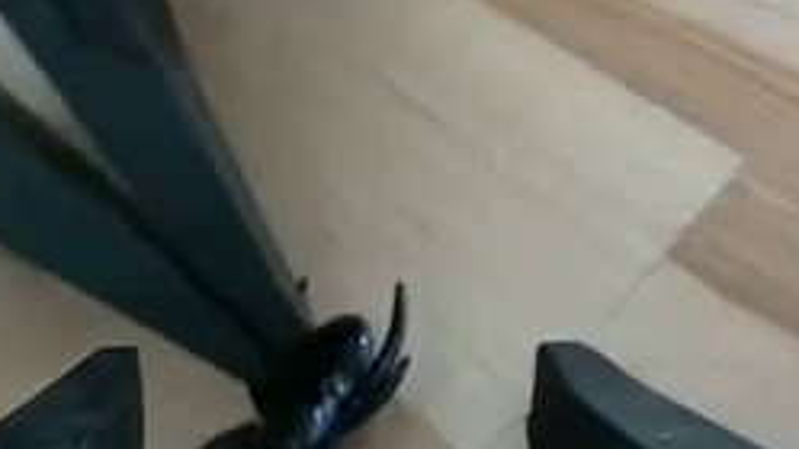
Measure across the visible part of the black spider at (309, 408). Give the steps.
True span ≈ 1.0 cm
Endpoints: (273, 372), (341, 440)
Span in pixels = √((341 − 273)² + (440 − 372)²) = 96 px
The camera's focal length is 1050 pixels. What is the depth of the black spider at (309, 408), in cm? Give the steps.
Distance from the camera = focal length × true span ÷ span in pixels = 1050 × 1.0 ÷ 96 = 10.9 cm
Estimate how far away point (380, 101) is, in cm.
13.1
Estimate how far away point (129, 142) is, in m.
0.112
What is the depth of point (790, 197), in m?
0.103
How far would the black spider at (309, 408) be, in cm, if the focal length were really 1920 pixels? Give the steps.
Distance from the camera = focal length × true span ÷ span in pixels = 1920 × 1.0 ÷ 96 = 20.0 cm
